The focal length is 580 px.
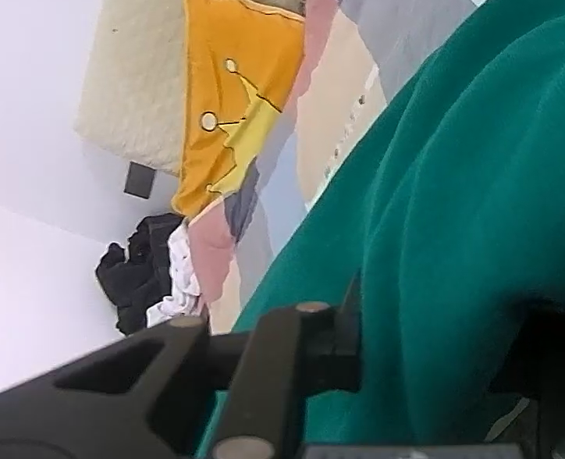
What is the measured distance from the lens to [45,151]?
5.843ft

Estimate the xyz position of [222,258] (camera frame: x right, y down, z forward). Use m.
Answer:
(-0.137, 0.067, 1.319)

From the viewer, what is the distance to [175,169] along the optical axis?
167.7 centimetres

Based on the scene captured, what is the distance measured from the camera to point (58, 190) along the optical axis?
1.889 metres

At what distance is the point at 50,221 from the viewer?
1.979 meters

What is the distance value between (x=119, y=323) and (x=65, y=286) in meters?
0.264

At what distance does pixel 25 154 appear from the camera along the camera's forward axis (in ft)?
5.863

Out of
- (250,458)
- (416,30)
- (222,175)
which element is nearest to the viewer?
(250,458)

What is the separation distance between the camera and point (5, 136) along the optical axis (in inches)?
68.48

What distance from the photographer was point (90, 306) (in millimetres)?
1855

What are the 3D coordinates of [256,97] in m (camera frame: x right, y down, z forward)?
(-0.061, -0.282, 1.239)

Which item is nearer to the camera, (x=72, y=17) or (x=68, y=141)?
(x=72, y=17)

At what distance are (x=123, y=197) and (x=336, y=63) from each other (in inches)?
47.42

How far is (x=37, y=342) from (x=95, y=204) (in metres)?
0.515

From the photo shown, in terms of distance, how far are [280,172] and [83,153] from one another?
97.2cm

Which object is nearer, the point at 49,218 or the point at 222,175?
the point at 222,175

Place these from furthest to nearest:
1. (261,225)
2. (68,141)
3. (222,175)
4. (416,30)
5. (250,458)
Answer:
1. (68,141)
2. (222,175)
3. (261,225)
4. (416,30)
5. (250,458)

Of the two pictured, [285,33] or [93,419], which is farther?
[285,33]

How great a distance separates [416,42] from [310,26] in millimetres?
448

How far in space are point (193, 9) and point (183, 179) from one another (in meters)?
0.469

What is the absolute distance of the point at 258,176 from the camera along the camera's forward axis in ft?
3.915

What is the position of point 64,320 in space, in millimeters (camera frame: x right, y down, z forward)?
(-714, 304, 1773)

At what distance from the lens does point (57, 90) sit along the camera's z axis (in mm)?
1623
